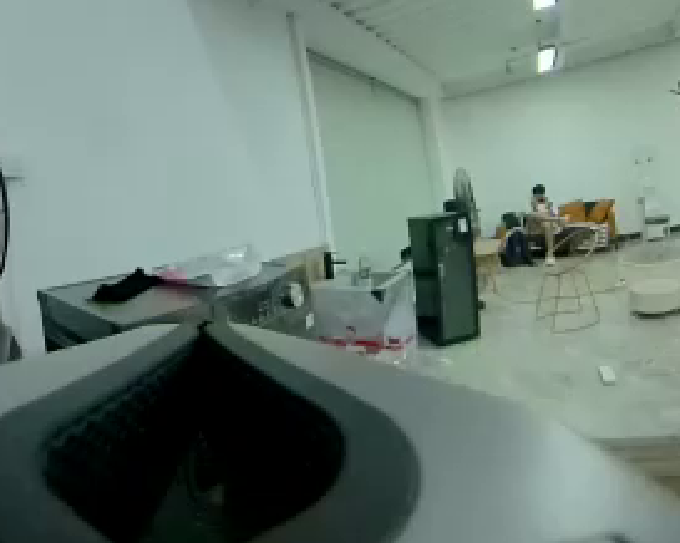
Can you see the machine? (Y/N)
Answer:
Y
